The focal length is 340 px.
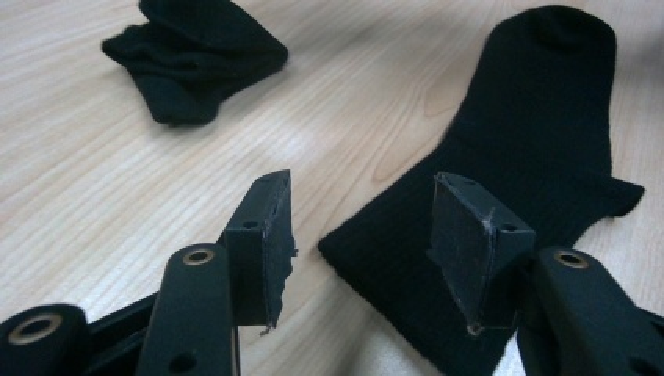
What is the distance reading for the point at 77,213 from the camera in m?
0.141

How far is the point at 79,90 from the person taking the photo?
18.7cm

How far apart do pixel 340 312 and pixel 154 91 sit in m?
0.137

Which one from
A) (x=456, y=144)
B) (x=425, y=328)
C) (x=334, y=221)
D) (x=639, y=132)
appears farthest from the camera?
(x=639, y=132)

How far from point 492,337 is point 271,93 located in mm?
161

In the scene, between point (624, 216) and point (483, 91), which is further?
point (483, 91)

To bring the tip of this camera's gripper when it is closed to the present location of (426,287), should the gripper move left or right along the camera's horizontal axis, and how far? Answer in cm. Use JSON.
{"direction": "right", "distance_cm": 2.6}

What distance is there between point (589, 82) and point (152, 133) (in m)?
0.266

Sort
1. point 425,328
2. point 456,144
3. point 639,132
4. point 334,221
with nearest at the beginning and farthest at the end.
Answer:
point 425,328 → point 334,221 → point 456,144 → point 639,132

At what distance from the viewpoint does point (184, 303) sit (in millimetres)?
58

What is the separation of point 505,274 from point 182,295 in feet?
0.212

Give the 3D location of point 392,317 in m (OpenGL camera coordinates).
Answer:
(0.022, -0.046, -0.122)

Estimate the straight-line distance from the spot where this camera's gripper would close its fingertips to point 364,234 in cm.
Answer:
2.9

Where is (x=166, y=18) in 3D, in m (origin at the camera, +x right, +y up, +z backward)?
(-0.086, 0.088, -0.175)

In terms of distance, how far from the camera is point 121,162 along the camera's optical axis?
159 mm

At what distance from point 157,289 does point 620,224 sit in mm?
205

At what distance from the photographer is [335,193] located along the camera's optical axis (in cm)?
15.7

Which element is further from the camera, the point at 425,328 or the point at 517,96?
the point at 517,96

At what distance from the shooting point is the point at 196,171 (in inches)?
6.26

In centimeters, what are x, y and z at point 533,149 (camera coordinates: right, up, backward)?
(10.7, 2.1, -18.0)

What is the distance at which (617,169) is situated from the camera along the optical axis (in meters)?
0.181

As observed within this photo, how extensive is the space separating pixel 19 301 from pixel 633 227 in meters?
0.256

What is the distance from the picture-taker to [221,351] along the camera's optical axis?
0.161 ft

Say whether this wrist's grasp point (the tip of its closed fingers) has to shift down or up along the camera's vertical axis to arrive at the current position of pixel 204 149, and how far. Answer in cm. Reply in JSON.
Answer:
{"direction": "up", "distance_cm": 2.7}

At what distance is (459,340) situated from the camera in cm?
11.7

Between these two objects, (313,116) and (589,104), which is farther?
(589,104)

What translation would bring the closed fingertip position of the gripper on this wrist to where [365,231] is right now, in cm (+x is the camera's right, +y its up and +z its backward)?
(0.4, -1.0, -2.8)
